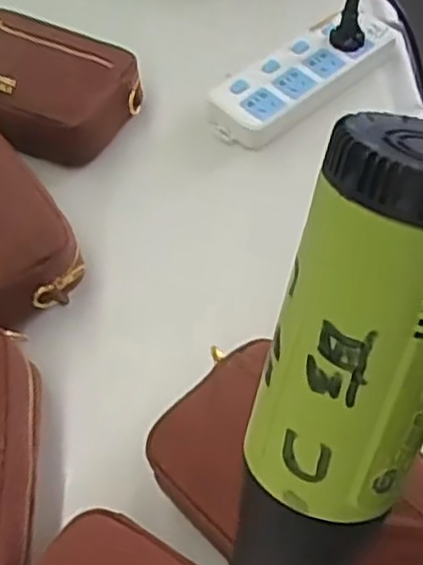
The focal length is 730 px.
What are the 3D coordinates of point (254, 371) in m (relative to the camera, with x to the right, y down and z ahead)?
(0.029, 0.060, 0.495)

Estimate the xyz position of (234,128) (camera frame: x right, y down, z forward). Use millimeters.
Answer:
(21, -143, 677)

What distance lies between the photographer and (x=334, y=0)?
2.775ft

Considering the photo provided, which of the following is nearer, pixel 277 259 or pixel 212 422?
pixel 212 422

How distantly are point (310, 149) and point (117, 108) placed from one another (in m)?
0.181

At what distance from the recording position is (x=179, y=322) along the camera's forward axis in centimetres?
60.0

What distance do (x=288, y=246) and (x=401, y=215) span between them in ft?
1.345

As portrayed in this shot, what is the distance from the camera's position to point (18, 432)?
1.626 feet

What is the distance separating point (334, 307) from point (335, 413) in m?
0.042

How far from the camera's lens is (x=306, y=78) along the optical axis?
0.686 meters

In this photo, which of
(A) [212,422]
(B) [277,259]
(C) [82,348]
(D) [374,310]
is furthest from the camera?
(B) [277,259]

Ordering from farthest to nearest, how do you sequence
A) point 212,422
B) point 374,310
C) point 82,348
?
point 82,348, point 212,422, point 374,310

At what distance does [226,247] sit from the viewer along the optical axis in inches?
25.17

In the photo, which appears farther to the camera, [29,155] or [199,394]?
[29,155]

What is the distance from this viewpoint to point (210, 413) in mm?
485

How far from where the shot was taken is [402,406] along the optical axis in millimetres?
269

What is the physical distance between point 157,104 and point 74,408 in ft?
1.026

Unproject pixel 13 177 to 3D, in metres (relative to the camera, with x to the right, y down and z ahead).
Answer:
(-0.158, -0.084, 0.591)

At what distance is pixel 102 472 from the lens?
0.539m

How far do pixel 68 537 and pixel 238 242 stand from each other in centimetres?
29.3

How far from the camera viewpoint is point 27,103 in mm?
644

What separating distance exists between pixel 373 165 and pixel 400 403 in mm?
90

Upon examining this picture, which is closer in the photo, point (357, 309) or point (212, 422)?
point (357, 309)
